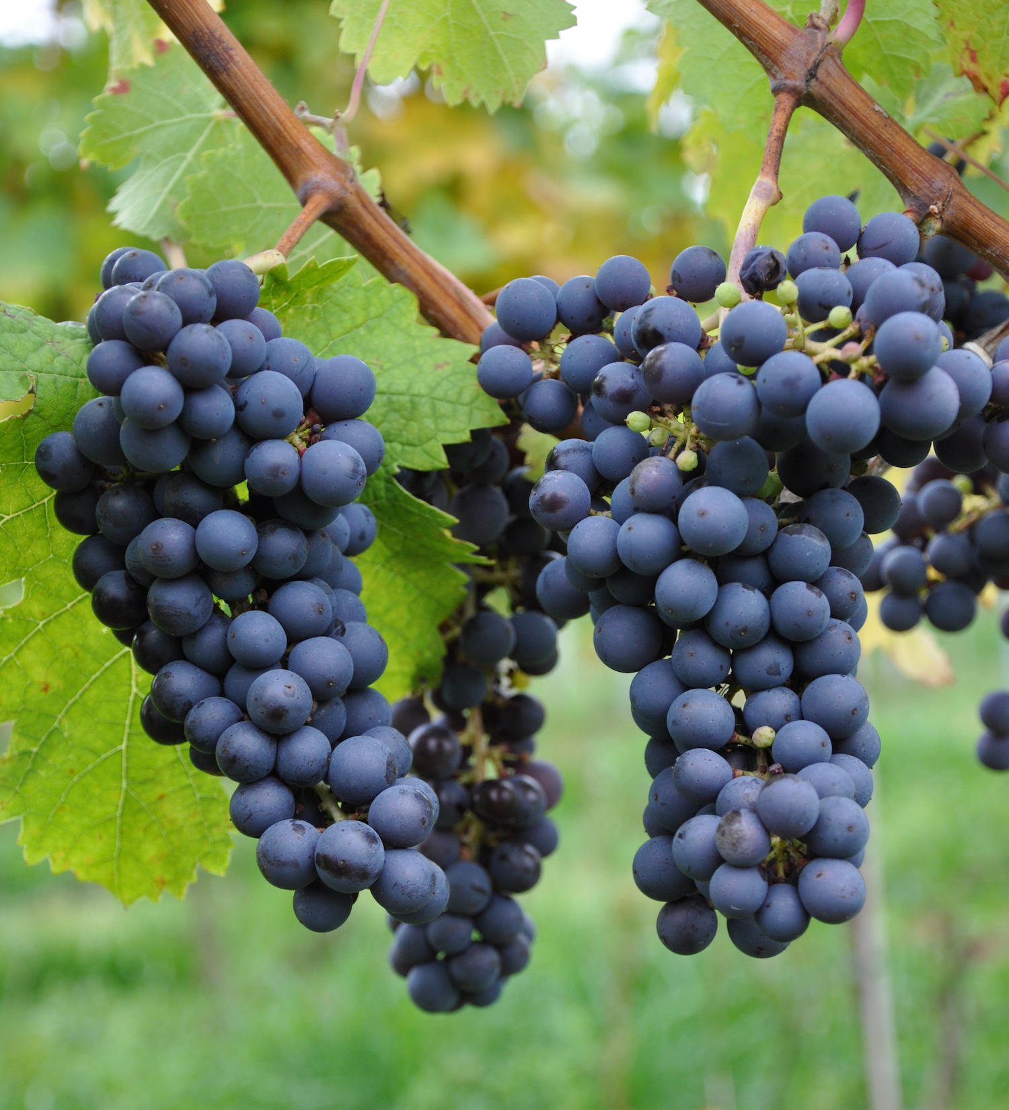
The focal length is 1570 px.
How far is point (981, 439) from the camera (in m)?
0.348
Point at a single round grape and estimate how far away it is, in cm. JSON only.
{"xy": [843, 417], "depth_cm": 30.2}
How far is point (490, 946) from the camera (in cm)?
44.7
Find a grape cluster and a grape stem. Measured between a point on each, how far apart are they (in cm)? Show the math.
Grape cluster: pixel (756, 535), depth: about 32.5 cm
Grape stem: pixel (763, 186), depth: about 34.8 cm
Gap in the image plane: about 7.7 cm
Depth gap = 34.8 - 32.5 = 2.3 cm
Straight-line distance = sqrt(gap in the image plane^2 + depth gap^2) = sqrt(7.7^2 + 2.3^2) = 8.0 cm
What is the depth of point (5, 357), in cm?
34.8
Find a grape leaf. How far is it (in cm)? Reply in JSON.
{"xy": [393, 355], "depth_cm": 38.1}
